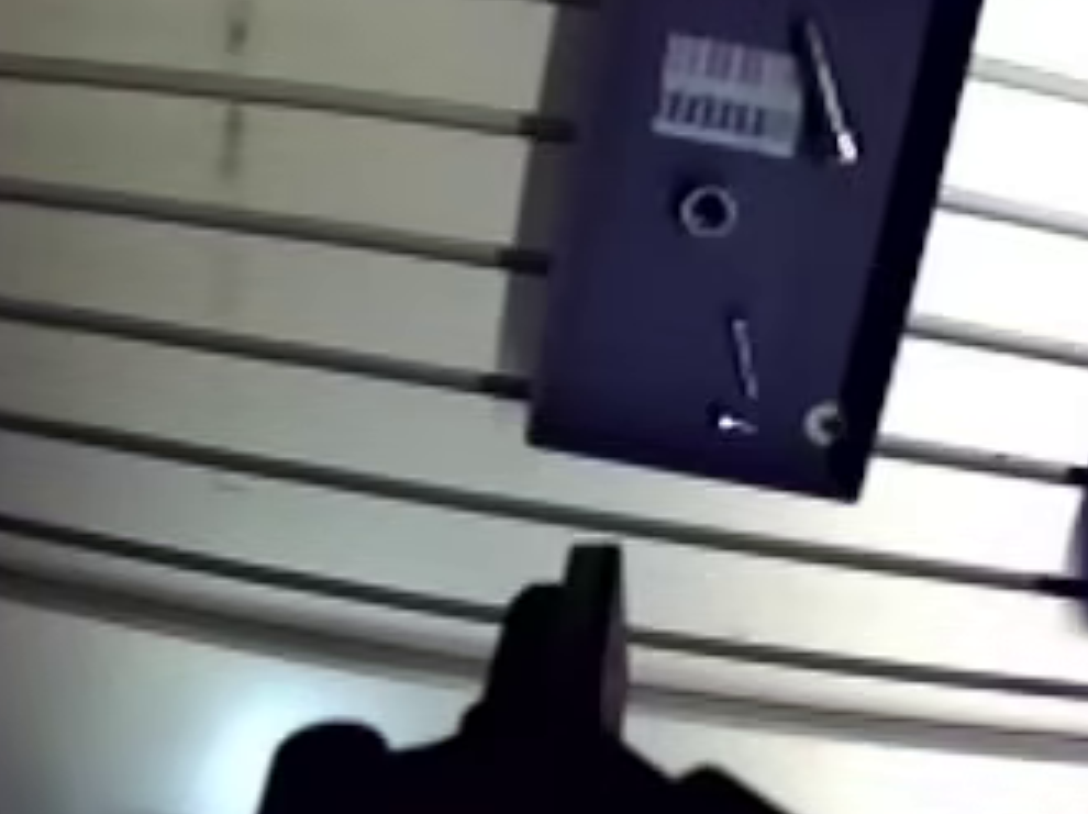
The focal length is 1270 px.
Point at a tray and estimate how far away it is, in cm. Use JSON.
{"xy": [621, 285], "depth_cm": 45.8}
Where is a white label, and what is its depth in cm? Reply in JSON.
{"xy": [717, 90], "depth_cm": 43.3}
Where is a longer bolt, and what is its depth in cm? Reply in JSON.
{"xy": [829, 84], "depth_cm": 42.4}
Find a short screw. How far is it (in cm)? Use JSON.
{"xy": [740, 357], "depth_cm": 46.5}
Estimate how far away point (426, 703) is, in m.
0.514
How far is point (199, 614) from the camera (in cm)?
51.0
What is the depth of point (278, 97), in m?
0.440
